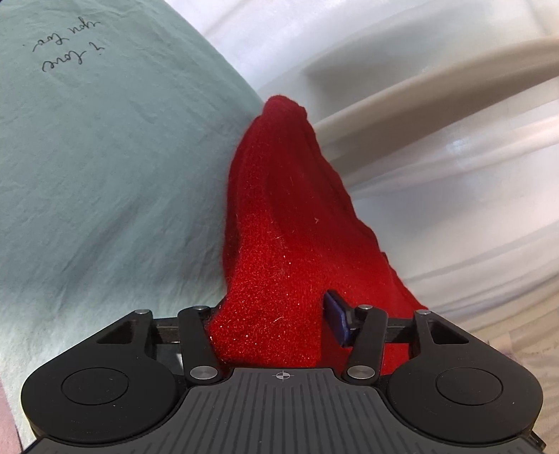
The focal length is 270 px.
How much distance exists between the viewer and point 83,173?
0.10 meters

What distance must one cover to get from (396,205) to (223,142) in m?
0.36

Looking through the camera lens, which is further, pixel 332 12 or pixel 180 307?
pixel 332 12

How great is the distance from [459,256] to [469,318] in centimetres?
39.6

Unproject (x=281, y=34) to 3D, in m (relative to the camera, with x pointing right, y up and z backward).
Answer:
(0.002, 0.233, -0.259)

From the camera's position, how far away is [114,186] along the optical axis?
11.8 cm

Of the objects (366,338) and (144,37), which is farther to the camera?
(144,37)

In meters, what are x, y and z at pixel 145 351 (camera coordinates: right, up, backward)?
(-0.041, -0.038, -0.066)

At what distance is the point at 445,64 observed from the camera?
234 mm

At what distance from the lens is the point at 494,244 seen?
46.7 centimetres

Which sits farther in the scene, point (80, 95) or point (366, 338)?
point (80, 95)

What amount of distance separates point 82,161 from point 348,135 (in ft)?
1.10

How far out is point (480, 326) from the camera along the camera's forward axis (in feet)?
2.23

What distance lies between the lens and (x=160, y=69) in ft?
0.57

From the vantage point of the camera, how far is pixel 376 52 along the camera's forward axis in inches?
10.04

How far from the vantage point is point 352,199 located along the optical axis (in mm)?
457

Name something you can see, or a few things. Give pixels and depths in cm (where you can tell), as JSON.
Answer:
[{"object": "red garment", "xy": [281, 217]}, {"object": "green sheet", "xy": [103, 174], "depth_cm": 11.4}, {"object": "beige rail", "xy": [441, 85], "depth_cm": 25.9}]

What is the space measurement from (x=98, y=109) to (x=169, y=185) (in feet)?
0.23
